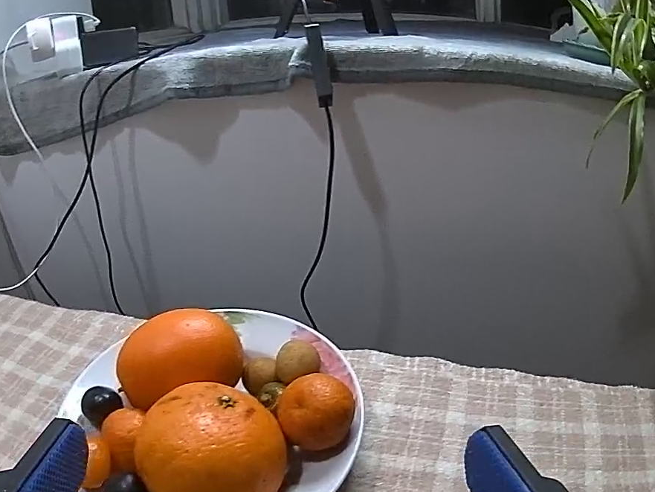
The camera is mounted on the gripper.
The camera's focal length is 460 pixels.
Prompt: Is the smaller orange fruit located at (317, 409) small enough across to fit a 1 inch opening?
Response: no

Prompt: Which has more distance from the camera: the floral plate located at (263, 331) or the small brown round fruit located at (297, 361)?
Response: the floral plate

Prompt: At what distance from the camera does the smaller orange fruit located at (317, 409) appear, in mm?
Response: 212 millimetres

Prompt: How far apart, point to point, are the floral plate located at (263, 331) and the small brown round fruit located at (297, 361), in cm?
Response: 5.4 centimetres

